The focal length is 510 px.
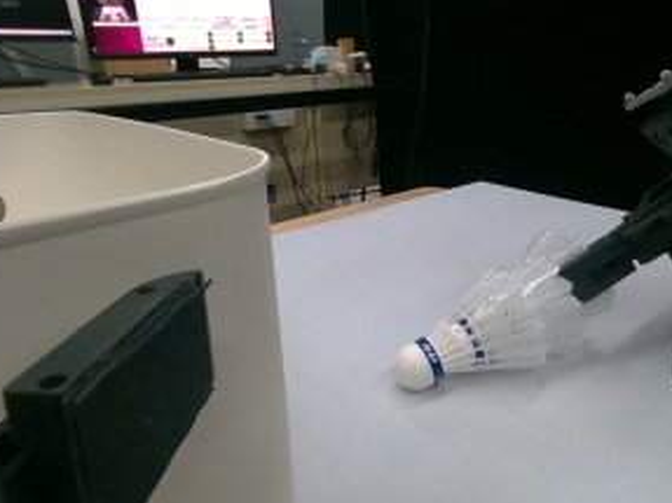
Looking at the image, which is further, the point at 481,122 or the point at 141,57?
the point at 141,57

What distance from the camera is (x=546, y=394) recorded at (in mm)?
265

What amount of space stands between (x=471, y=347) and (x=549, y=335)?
1.82 inches

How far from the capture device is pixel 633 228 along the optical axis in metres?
0.263

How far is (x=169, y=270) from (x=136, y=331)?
0.135 feet

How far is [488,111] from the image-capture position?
4.540 feet

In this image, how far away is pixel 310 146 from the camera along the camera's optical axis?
170.5 centimetres

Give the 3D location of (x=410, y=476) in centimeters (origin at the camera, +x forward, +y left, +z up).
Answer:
(22.1, -3.3, -10.0)

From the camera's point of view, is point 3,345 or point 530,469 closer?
point 3,345

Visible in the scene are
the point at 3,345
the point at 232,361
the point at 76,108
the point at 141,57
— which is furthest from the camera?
the point at 141,57

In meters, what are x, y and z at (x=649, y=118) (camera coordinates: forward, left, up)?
(0.281, -0.184, 0.079)

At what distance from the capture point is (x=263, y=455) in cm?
15.0

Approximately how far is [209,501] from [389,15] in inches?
61.15

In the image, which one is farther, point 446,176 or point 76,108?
point 446,176

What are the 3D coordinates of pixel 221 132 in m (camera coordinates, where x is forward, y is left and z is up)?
(1.527, 0.330, 0.348)

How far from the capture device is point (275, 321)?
0.475ft

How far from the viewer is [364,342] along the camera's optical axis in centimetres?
33.0

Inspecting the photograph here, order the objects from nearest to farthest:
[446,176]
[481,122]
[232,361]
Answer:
1. [232,361]
2. [481,122]
3. [446,176]

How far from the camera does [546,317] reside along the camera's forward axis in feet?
0.891

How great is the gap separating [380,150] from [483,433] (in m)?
1.468

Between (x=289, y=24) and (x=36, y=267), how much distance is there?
3179 millimetres

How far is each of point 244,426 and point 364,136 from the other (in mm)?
1735

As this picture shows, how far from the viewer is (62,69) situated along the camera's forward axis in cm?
180.3
